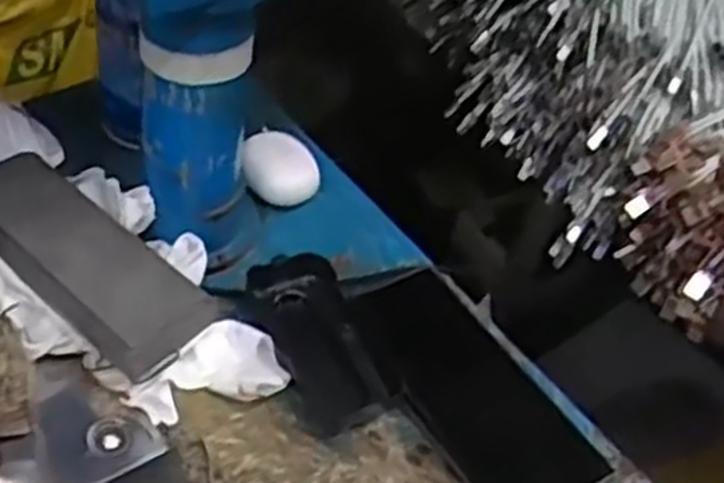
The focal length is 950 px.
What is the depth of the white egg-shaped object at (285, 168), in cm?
61.5
